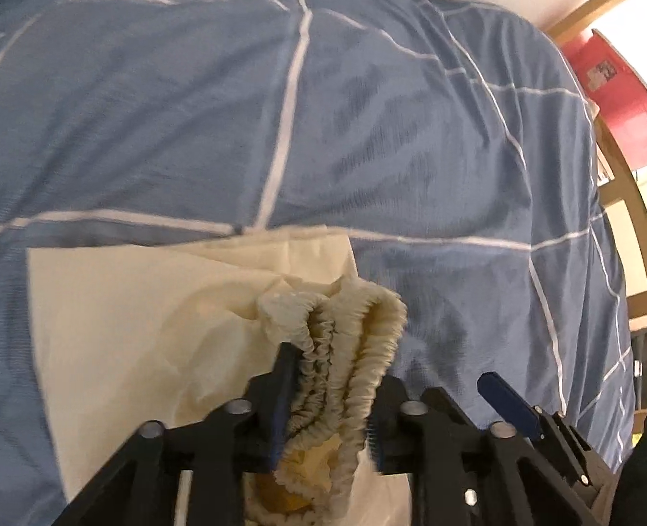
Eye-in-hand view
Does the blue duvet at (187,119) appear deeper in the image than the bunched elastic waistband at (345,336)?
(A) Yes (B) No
A
